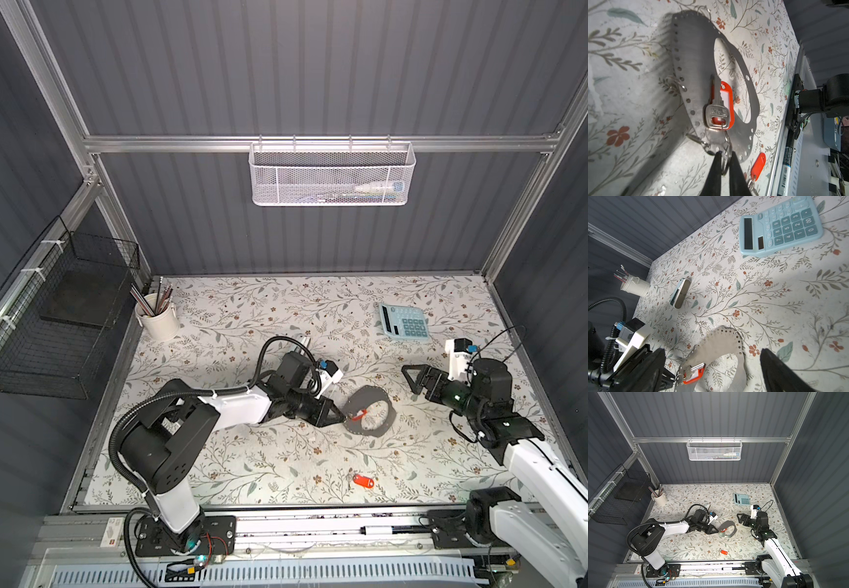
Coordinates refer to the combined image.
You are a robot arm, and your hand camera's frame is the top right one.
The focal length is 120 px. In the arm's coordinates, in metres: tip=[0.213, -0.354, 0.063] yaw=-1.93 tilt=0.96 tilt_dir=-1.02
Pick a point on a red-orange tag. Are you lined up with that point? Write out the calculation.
Red-orange tag: pixel (727, 98)
Where the gripper would land if it went straight down: (694, 149)
Offset right in the image ≈ 0.016 m
Offset up in the image ≈ 0.049 m
Image right, in the arm's axes = (cos(yaw), sin(yaw)) = (cos(-1.93), sin(-1.93)) = (-0.352, -0.936)
Image up, in the arm's axes = (-sin(yaw), cos(yaw)) = (0.936, -0.352)
Move = offset right × image right + offset up × image up = 0.016 × (-0.352, -0.936) + 0.049 × (0.936, -0.352) = (0.040, -0.032) m
New position = tip + move = (0.213, -0.354) + (0.040, -0.032) = (0.253, -0.386) m
Distance to move = √(0.040² + (-0.032)²) = 0.051 m
Lined up (within 0.02 m)? 0.051 ≥ 0.02, so no
